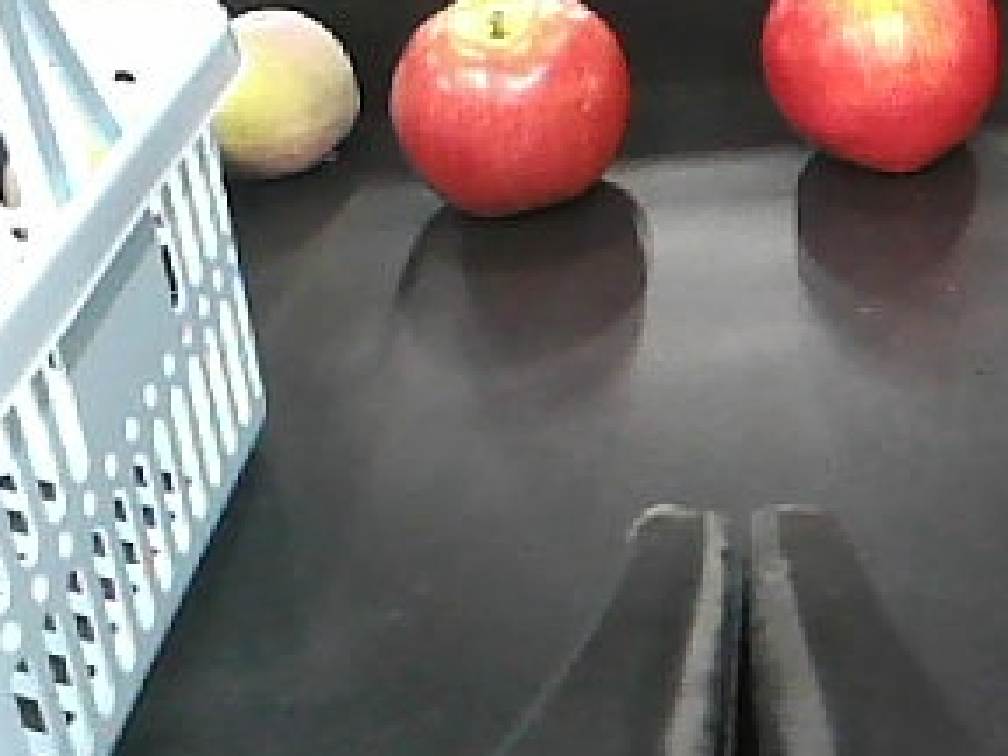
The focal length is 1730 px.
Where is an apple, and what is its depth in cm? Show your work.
Pixel: (512, 85)
Opposite edges: (390, 101), (628, 101)
Span in the image = 628 - 390 = 238 px
Real span ≈ 9.7 cm
Distance = focal length · real span / span in the image = 1730 · 9.7 / 238 = 70.5 cm
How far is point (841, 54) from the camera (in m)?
0.69
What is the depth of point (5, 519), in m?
0.40
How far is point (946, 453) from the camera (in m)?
0.55
